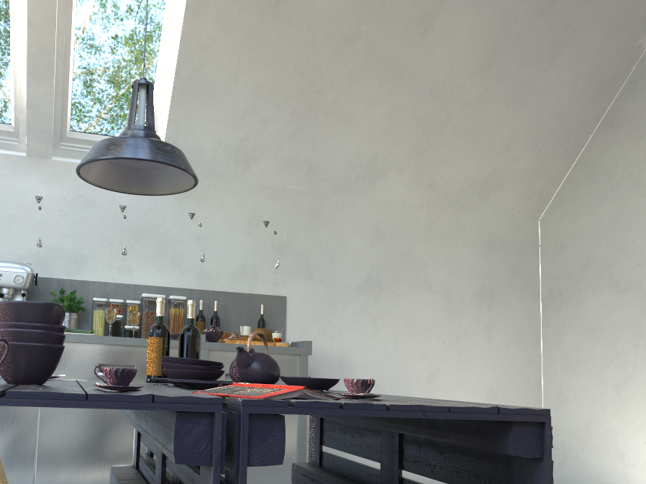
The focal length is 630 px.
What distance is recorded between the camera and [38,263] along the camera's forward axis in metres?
4.31

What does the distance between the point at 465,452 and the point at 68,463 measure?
2793 mm

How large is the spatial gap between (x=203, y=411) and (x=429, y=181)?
4.50 metres

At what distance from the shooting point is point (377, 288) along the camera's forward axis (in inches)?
210

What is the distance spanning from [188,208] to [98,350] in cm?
142

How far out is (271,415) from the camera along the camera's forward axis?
130cm

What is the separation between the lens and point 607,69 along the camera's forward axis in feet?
17.4

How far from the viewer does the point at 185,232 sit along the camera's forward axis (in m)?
4.78

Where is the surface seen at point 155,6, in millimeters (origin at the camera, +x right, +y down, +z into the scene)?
(-1109, -1571, 4271)

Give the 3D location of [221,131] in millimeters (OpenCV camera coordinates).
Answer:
(-744, -824, 4735)

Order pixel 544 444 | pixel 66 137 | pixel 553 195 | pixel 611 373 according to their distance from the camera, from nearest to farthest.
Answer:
pixel 544 444, pixel 66 137, pixel 611 373, pixel 553 195

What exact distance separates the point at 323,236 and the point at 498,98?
5.55ft

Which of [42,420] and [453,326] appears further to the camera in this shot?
[453,326]

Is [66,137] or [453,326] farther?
[453,326]

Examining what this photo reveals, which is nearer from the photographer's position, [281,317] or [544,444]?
[544,444]

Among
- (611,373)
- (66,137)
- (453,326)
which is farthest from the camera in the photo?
(453,326)

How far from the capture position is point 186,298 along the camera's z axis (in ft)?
14.9

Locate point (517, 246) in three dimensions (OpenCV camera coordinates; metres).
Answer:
(1.72, 0.05, 5.95)

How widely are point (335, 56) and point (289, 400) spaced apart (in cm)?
368

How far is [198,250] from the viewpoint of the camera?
4.79 meters

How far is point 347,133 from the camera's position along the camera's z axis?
503 centimetres

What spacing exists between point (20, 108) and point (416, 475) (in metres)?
4.13

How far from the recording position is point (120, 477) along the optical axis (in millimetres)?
2207
